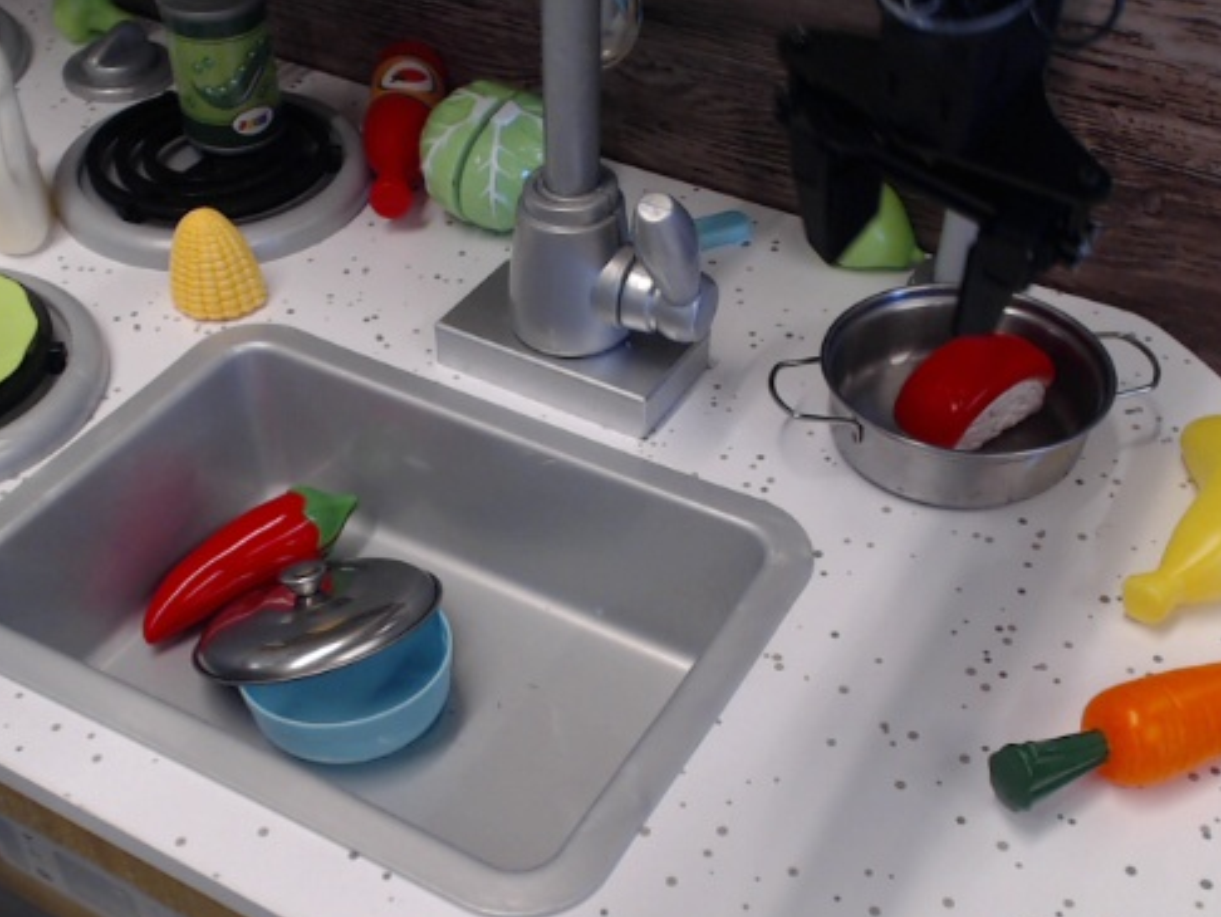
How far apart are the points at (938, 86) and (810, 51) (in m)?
0.052
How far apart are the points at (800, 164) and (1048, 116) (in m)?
0.072
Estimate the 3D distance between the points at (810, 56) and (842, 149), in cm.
2.8
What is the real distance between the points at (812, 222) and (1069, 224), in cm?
8.4
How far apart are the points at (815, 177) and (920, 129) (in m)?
0.046
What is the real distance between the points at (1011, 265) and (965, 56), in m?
0.063
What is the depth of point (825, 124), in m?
0.432
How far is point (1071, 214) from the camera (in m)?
0.403
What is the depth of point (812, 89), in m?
0.434
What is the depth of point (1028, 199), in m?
0.408
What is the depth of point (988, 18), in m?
0.364
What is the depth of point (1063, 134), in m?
0.404
